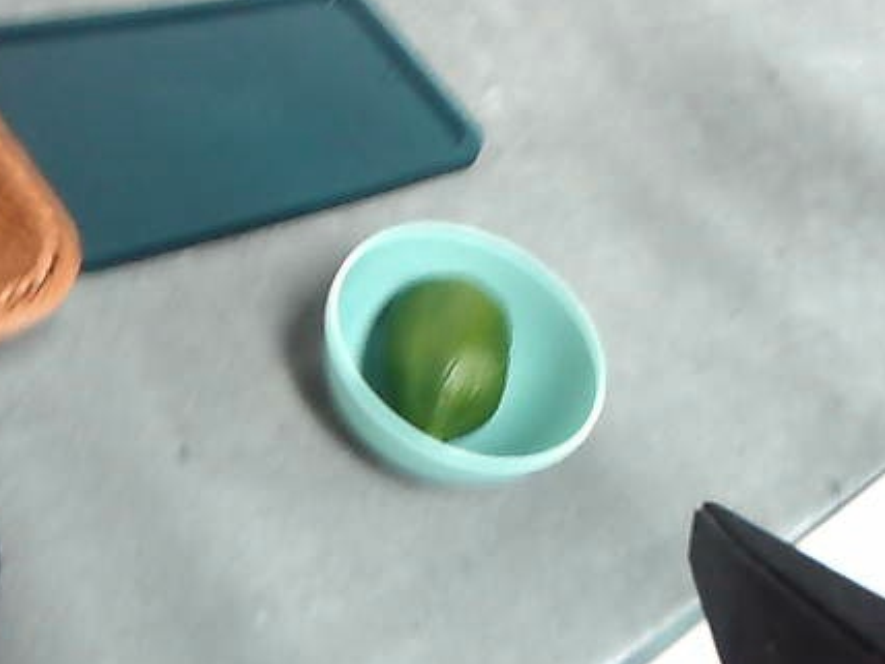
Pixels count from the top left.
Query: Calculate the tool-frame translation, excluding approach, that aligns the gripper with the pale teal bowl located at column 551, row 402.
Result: Right by 88 mm, down by 111 mm.
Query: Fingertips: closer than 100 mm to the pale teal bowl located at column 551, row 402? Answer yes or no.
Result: No.
